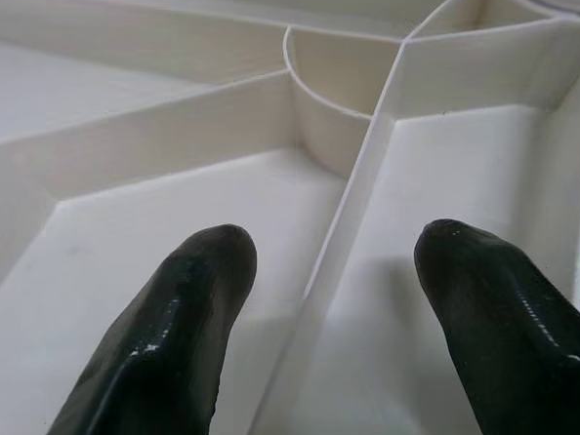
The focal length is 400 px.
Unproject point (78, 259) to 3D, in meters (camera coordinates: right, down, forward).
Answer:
(-0.084, 0.017, 0.159)

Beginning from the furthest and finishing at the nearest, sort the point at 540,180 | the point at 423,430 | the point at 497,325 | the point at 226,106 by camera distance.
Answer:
the point at 226,106 > the point at 540,180 > the point at 423,430 > the point at 497,325

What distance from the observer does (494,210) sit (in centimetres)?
12.5

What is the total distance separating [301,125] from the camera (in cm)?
15.2

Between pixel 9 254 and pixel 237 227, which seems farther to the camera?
pixel 9 254

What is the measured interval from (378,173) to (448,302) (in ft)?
0.196

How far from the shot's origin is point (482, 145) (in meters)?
0.133

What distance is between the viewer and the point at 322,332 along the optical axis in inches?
4.20

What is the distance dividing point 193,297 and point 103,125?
11.5cm

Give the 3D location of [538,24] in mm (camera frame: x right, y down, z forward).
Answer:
(75, -58, 117)

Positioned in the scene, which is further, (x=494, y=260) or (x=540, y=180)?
(x=540, y=180)

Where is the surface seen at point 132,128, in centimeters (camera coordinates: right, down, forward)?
(-6.1, -3.5, 15.6)

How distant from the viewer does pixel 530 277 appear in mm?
63

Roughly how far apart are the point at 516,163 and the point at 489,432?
88mm

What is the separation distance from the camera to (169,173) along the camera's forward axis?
16.8cm

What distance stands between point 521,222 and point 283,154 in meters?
0.088

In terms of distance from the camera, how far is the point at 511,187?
124 mm

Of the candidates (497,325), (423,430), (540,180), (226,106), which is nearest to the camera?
(497,325)

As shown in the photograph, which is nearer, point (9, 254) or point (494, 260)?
point (494, 260)

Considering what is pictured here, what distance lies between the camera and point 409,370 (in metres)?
0.097

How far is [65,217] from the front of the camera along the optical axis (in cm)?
17.3
